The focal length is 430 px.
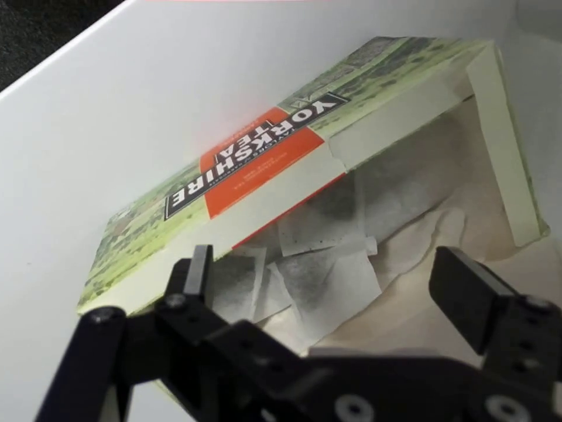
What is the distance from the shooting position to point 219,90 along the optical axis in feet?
1.029

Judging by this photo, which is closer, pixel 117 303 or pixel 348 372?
pixel 348 372

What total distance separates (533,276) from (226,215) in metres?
0.192

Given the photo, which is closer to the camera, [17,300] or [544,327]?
[544,327]

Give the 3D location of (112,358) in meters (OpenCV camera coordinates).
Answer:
(-0.036, 0.031, 0.089)

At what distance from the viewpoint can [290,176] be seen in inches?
8.47

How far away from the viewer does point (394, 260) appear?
1.007ft

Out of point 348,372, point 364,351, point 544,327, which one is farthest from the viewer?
point 364,351

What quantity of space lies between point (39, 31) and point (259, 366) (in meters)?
1.337

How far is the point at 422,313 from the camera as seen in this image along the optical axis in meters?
0.280

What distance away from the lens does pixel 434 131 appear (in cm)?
30.0

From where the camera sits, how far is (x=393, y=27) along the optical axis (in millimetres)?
324

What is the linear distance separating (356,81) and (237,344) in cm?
21.0

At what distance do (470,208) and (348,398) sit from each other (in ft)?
0.825

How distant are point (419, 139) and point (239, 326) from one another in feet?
0.773

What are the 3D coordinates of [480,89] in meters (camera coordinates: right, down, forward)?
(0.095, -0.058, 0.213)

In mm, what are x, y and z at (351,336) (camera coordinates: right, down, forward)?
(47, 84, 291)

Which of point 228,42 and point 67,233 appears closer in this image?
point 228,42

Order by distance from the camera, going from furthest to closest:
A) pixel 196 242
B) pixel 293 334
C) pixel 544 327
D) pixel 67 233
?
pixel 67 233 → pixel 293 334 → pixel 196 242 → pixel 544 327

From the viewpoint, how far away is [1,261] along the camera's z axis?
0.332 meters

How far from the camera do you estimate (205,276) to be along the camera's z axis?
0.130m

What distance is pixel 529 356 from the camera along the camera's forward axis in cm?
9.7

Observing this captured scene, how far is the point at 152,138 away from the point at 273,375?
0.873 ft
